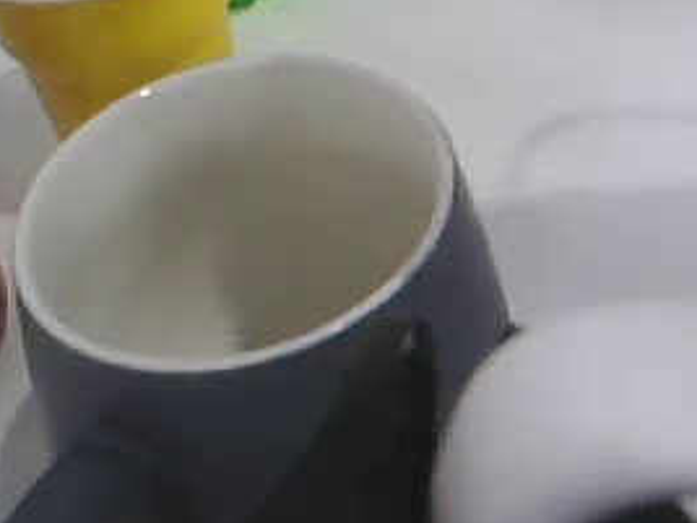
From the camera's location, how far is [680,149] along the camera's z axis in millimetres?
333

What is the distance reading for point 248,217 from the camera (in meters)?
0.262

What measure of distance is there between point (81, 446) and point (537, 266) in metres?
0.139

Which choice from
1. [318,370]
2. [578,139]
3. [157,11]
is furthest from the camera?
[578,139]

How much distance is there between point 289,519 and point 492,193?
251 millimetres

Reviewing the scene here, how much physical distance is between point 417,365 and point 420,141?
0.127 meters

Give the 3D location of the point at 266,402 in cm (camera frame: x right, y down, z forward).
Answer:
(-1.2, 2.1, 20.0)

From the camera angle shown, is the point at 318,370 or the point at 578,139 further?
the point at 578,139

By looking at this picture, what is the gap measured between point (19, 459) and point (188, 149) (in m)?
0.086

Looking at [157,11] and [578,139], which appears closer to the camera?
[157,11]

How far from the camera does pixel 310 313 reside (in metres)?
0.269

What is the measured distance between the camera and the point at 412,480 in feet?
0.301

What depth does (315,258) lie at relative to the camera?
26.3 centimetres

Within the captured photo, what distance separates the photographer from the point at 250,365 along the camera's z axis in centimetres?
19.7

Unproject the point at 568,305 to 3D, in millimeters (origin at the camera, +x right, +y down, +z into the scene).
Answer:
(51, 10, 301)

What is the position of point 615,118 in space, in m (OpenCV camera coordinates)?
(0.073, -0.039, 0.346)

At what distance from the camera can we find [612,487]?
7.8cm

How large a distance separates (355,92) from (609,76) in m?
0.140

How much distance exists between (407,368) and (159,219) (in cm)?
15.3

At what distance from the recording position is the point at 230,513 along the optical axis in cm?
21.1

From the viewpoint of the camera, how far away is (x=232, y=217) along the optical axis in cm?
26.2

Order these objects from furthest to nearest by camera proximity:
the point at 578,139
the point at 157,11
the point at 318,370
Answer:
the point at 578,139, the point at 157,11, the point at 318,370
